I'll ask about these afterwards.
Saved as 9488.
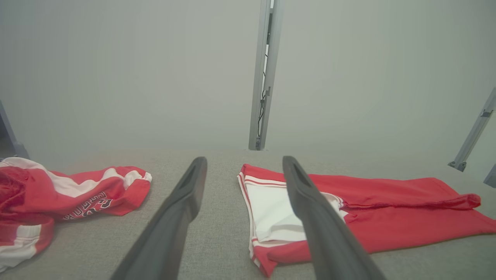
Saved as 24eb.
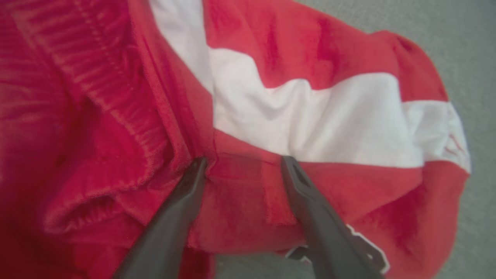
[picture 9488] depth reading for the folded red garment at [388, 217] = 29 cm
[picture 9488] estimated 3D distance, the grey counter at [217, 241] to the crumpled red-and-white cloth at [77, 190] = 24 cm
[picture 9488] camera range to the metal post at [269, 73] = 71 cm
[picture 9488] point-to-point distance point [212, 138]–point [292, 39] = 47 cm
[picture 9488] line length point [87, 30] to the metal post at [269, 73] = 62 cm
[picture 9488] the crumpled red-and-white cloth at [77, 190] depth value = 29 cm
